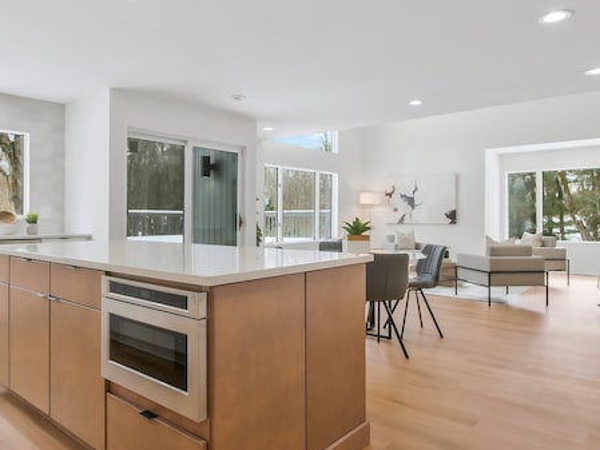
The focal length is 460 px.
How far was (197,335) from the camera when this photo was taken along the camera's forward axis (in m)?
1.47

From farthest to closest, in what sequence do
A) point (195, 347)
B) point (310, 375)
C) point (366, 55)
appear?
1. point (366, 55)
2. point (310, 375)
3. point (195, 347)

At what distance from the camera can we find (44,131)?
478 cm

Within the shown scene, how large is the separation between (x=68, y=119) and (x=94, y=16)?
2509 mm

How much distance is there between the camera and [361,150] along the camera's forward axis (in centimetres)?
1083

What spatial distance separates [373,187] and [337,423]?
29.3 ft

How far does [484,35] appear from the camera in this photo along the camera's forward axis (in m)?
3.32

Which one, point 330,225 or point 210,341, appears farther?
point 330,225

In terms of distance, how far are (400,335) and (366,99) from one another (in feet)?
8.38

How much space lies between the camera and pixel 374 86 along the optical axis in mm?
4544

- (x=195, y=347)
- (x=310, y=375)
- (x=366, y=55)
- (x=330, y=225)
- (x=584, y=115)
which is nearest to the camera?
(x=195, y=347)

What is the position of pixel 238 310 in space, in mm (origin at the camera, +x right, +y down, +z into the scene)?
(-217, 297, 1577)

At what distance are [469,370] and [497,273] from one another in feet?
9.59

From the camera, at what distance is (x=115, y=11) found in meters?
2.70

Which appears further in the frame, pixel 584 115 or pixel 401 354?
pixel 584 115

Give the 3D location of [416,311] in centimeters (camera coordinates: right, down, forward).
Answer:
(132, 100, 544)

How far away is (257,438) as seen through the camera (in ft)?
5.38

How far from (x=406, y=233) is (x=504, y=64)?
17.4 ft

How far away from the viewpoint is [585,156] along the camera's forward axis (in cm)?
895

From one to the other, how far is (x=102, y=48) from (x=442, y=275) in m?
5.90

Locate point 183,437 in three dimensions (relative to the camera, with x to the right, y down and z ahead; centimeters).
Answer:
(-40, 72, 153)

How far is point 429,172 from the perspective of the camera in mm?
9936

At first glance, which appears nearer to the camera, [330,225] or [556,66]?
[556,66]
